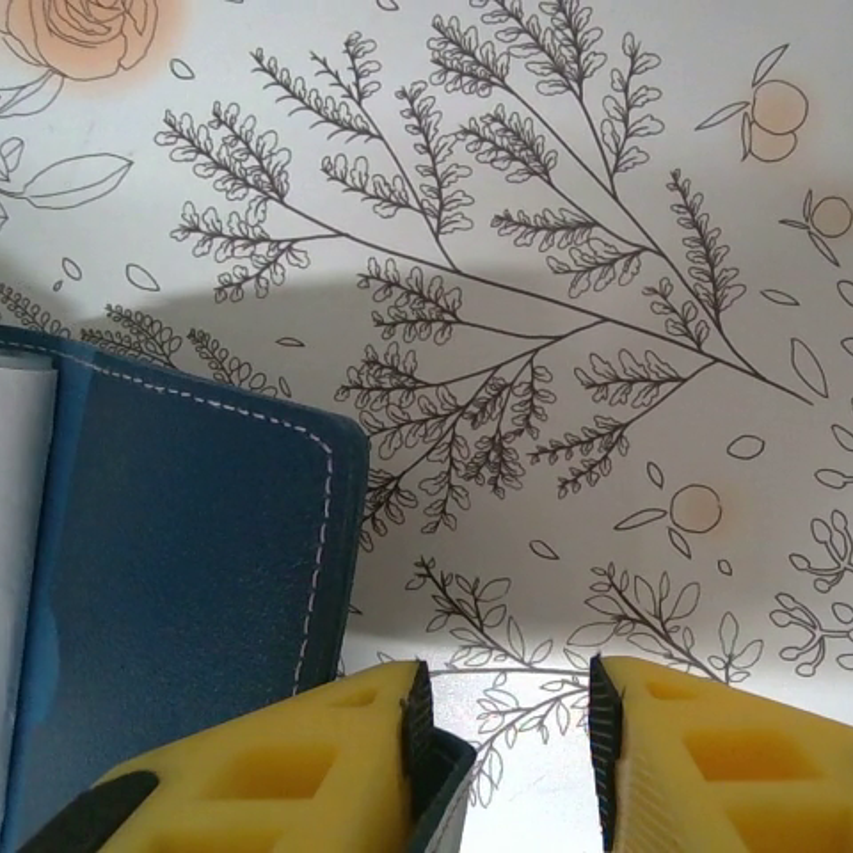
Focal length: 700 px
Horizontal alignment with the navy-blue bifold card holder at (x=203, y=502) requires moving which way, left or right?
Answer: Pretty sure it's left.
How far must the end effector move forward until its tips are level with the navy-blue bifold card holder at (x=203, y=502)? Roughly is fine.
Answer: About 2cm along the axis.
